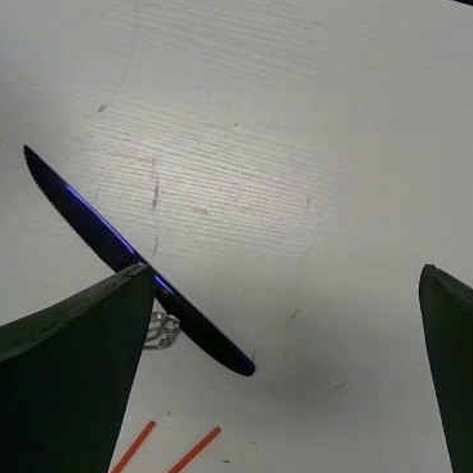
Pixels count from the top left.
### How far does the iridescent knife sit from the gripper fingertips?
1) 23.9 centimetres 2) 11.5 centimetres
1)

